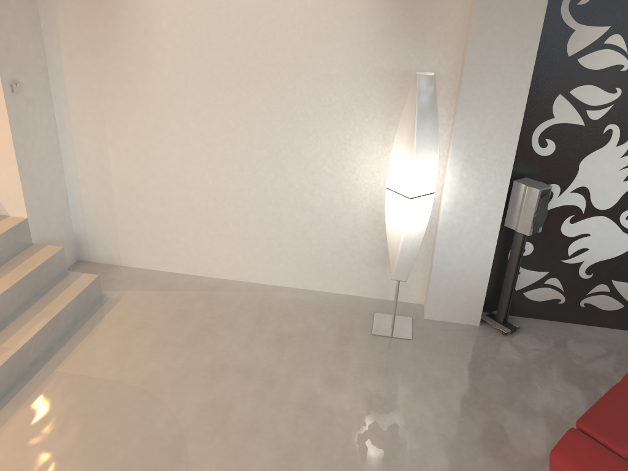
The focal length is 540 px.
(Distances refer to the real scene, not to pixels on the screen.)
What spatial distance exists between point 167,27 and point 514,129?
2.38 meters

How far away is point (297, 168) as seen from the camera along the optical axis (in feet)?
12.9

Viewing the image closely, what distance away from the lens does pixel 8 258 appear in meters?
3.75

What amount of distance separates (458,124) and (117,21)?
2396mm

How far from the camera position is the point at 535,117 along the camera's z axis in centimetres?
352

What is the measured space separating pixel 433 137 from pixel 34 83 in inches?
109

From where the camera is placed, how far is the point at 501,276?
4.02 metres

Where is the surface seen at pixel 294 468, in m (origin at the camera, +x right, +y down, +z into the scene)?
(-0.10, 1.18, 2.76)

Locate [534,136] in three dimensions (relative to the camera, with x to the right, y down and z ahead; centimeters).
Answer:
(145, -65, 357)

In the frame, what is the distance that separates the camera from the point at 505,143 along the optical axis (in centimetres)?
342

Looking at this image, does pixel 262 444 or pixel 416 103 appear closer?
pixel 262 444

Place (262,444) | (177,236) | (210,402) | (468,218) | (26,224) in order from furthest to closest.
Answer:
(177,236) → (26,224) → (468,218) → (210,402) → (262,444)

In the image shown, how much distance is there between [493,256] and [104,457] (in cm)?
269

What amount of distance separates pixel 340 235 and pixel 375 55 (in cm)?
132

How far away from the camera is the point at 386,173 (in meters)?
3.84

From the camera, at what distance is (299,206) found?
406 centimetres

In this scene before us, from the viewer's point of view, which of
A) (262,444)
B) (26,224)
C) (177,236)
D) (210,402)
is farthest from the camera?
(177,236)

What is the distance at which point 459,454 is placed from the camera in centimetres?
289

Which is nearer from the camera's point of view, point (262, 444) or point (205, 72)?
point (262, 444)

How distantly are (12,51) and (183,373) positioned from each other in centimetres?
238

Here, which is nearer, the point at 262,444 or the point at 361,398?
the point at 262,444

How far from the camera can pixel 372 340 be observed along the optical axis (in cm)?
377

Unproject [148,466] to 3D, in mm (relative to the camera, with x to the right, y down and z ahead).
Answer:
(-832, 1158, 2728)
